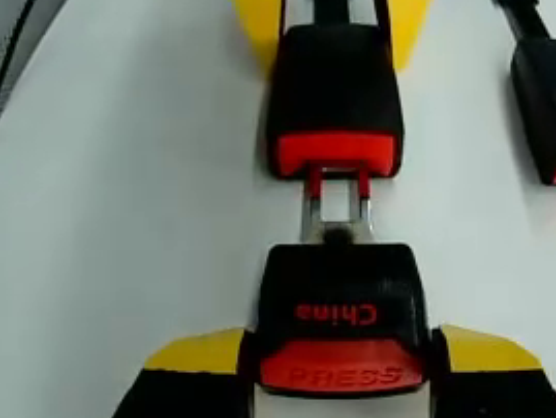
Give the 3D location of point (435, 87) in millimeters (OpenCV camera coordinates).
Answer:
(75, -57, 194)

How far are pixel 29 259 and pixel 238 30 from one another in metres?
0.16

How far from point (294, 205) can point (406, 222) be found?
0.04 metres

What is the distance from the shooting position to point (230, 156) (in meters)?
0.19

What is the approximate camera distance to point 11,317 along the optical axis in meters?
0.16

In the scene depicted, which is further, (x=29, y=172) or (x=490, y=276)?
(x=29, y=172)

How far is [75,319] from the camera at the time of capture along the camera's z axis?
0.16 metres

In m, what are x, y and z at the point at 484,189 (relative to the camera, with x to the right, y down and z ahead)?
(0.084, -0.006, 0.165)

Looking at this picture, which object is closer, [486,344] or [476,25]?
[486,344]

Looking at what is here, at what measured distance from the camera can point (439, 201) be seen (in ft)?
0.54

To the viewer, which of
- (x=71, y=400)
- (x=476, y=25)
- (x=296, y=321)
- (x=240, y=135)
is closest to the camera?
(x=296, y=321)

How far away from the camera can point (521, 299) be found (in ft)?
0.46

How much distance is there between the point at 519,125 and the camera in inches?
6.99

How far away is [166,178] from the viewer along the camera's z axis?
18.6cm

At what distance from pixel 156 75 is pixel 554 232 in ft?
0.68

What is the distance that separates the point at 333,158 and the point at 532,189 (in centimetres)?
8.6

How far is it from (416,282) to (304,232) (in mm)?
50

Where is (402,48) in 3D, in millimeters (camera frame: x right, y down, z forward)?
(55, -71, 180)

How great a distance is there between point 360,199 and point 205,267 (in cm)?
6.4

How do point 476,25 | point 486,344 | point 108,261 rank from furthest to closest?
point 476,25
point 108,261
point 486,344

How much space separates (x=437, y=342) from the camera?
4.26 inches

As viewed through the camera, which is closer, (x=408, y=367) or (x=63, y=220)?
(x=408, y=367)

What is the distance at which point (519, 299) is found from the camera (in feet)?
0.46
